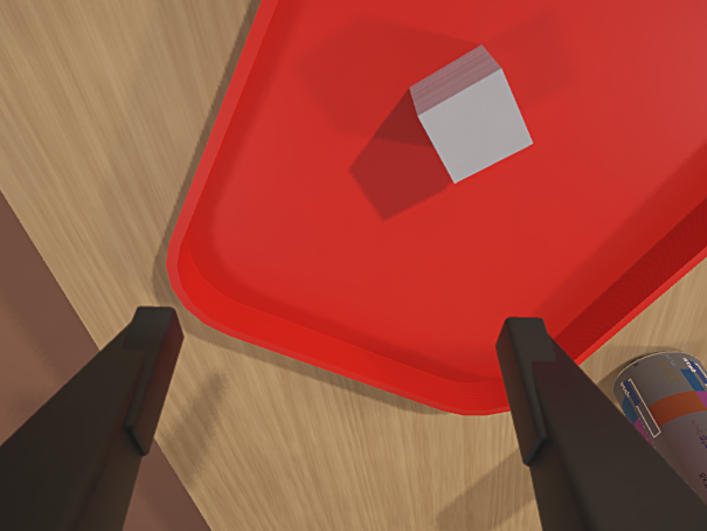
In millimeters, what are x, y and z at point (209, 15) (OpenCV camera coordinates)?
(-56, -98, 196)

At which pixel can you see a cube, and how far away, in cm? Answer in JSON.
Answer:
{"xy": [470, 114], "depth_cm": 18.5}

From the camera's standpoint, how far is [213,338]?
30.3 centimetres

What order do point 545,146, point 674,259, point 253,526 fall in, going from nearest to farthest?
1. point 545,146
2. point 674,259
3. point 253,526

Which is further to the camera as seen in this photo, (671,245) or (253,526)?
(253,526)

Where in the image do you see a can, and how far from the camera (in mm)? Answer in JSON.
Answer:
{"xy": [677, 415], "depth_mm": 277}

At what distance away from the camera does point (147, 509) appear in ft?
6.221

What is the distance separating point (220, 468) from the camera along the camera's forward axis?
38.8 cm

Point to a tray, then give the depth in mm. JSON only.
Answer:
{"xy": [379, 213], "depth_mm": 248}

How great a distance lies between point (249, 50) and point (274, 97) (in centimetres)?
3.3

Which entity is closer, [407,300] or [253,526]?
[407,300]

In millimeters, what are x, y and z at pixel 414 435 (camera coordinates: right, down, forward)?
(43, 122, 363)

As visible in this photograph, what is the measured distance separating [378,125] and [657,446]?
9.06 inches

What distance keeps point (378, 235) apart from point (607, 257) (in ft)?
0.396

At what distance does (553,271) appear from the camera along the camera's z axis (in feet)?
0.887

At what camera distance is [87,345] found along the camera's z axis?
4.490 feet

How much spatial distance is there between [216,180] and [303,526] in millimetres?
339

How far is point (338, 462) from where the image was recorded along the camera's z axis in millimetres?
383

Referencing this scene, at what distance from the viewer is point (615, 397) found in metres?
0.338

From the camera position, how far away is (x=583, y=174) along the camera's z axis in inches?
9.29
